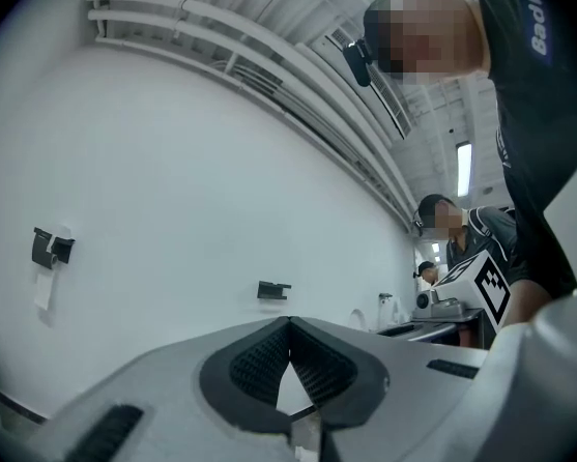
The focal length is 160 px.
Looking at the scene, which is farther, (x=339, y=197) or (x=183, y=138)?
(x=339, y=197)

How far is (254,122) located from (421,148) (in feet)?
6.966

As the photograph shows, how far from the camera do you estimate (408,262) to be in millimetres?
3099

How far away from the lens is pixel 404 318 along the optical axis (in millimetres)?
1563

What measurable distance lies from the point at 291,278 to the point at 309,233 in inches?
14.60

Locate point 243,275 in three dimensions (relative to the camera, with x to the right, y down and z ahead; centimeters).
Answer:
(-24.0, 23.5, 80.1)

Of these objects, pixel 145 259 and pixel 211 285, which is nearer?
pixel 145 259

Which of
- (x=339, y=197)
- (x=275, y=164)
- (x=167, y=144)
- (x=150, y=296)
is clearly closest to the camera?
(x=150, y=296)

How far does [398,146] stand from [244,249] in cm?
227.7

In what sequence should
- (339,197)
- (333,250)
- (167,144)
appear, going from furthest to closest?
1. (339,197)
2. (333,250)
3. (167,144)

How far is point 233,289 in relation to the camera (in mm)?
747

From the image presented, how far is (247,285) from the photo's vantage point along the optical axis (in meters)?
0.798

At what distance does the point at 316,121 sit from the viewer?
4.526ft

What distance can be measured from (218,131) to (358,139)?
1.290 m

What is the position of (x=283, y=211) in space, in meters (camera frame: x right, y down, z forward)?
(-0.035, -0.131, 1.064)

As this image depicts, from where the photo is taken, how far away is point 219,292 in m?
0.700

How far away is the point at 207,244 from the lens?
2.372 feet

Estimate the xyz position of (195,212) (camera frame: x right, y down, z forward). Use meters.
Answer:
(-0.466, -0.096, 0.717)

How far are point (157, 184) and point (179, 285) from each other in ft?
1.616

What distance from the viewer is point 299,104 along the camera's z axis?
1218mm

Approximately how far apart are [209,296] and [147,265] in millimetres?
319

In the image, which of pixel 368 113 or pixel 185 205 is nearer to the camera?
pixel 185 205

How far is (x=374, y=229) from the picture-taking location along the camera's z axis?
79.15 inches
